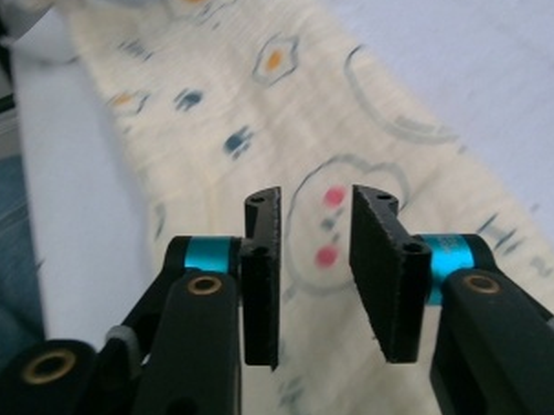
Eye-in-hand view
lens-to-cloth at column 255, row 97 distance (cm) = 21.4
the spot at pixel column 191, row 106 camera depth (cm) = 22.0
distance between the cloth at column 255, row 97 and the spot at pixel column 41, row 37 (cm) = 19.1
